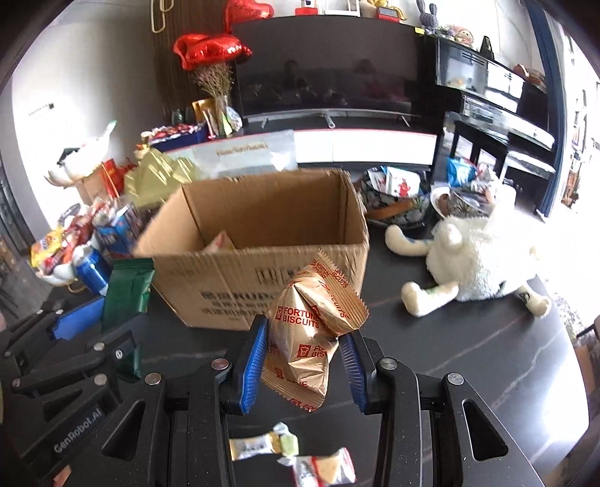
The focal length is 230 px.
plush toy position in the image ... [476, 259]
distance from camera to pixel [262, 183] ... 29.4 cm.
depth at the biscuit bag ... 10.3 cm.
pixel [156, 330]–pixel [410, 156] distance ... 150.6 cm.
